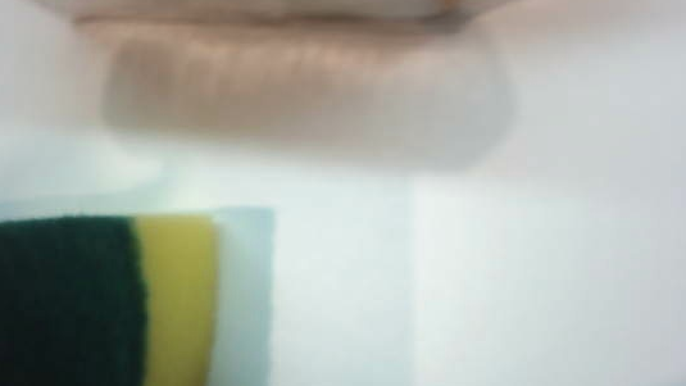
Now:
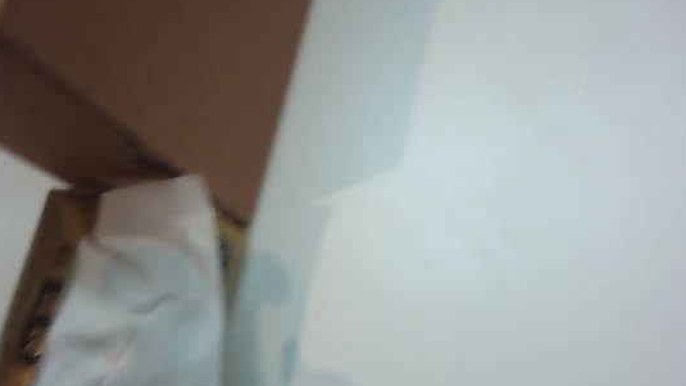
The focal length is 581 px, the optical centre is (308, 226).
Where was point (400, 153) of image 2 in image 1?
out of view
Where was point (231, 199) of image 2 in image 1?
out of view
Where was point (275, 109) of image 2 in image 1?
out of view
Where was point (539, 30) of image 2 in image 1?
out of view
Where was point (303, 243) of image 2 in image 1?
out of view
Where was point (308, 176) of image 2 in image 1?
out of view
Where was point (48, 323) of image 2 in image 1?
out of view
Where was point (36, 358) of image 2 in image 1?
out of view
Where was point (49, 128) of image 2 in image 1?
out of view
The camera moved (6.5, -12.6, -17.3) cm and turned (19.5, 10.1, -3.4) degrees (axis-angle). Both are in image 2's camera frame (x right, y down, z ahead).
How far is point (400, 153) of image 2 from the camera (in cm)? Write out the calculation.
In image 1: out of view, so can't triangulate
Depth by eye: about 31.2 cm
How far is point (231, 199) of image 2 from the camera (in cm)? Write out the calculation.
In image 1: out of view, so can't triangulate
Depth by eye: about 29.9 cm
